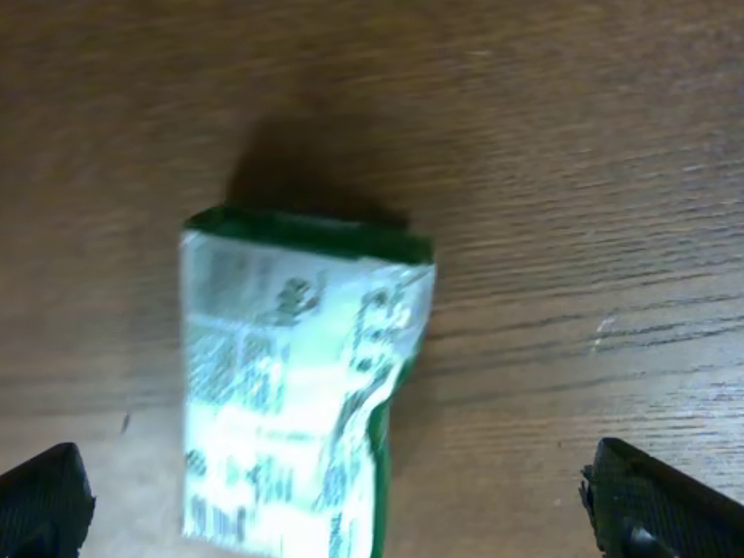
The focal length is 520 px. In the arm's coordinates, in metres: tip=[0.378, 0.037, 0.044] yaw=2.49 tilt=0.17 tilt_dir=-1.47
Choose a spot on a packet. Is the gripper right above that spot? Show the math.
Packet: pixel (302, 388)
Where the gripper would land: (350, 402)
Offset right in the image ≈ -0.011 m
Offset up in the image ≈ 0.003 m
Image right, in the arm's axes = (cos(yaw), sin(yaw)) = (cos(2.49), sin(2.49)) = (-0.795, 0.606)
Image up, in the arm's axes = (-sin(yaw), cos(yaw)) = (-0.606, -0.795)
Move = offset right * image right + offset up * image up = -0.011 * (-0.795, 0.606) + 0.003 * (-0.606, -0.795) = (0.007, -0.009) m
Target = tip + move = (0.378, 0.037) + (0.007, -0.009) = (0.385, 0.028) m
Distance to move = sqrt(0.007^2 + (-0.009)^2) = 0.011 m
Lined up (within 0.02 m)? 0.011 < 0.02, so yes
